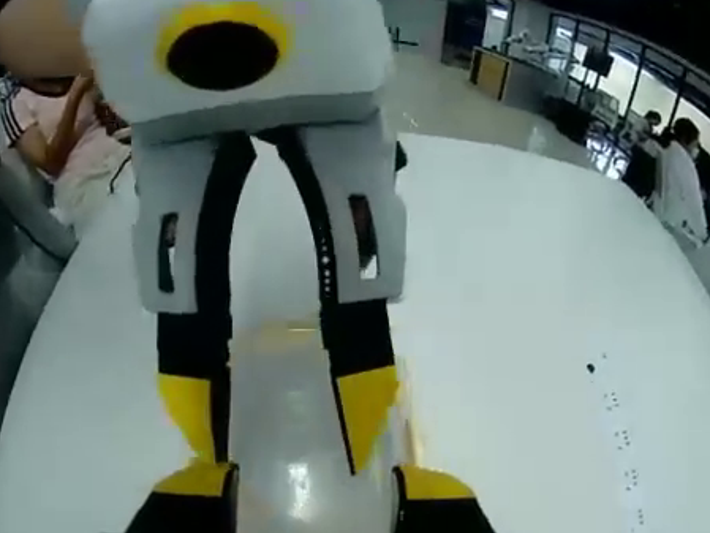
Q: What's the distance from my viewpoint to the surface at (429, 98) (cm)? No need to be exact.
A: 349cm
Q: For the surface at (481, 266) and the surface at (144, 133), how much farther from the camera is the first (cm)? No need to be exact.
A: 27cm
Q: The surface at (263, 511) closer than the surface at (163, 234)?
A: no
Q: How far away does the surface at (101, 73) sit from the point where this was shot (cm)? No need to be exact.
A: 6cm
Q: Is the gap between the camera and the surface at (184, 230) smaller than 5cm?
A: no
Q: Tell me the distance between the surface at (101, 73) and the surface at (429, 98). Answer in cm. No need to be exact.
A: 404cm
